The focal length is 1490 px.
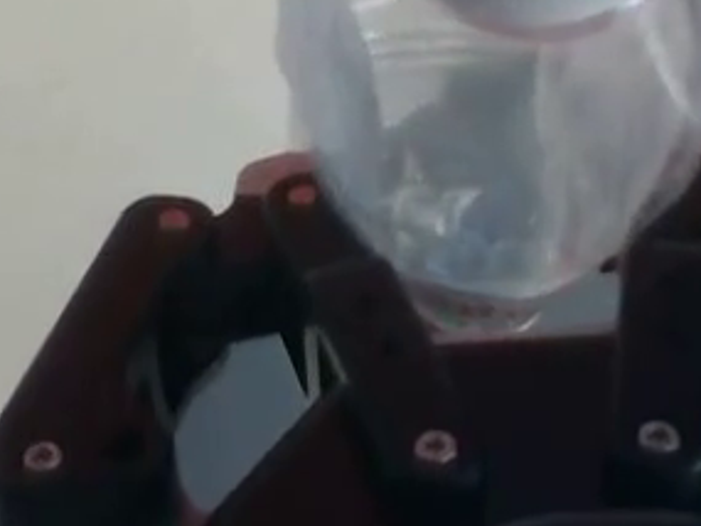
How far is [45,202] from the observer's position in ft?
1.926

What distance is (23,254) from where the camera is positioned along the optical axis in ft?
1.979

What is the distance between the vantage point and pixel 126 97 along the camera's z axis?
0.571m

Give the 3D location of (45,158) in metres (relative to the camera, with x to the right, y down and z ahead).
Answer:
(-0.116, -0.040, 0.564)

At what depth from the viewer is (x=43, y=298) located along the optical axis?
0.640m

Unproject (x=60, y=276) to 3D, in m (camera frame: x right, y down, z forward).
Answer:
(-0.125, 0.006, 0.636)

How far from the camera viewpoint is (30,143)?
551 millimetres

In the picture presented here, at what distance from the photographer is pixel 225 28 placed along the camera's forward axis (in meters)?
0.581

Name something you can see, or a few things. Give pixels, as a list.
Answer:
- bottle (512, 111)

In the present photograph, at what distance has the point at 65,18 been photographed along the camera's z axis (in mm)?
511

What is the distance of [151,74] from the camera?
57.0 cm
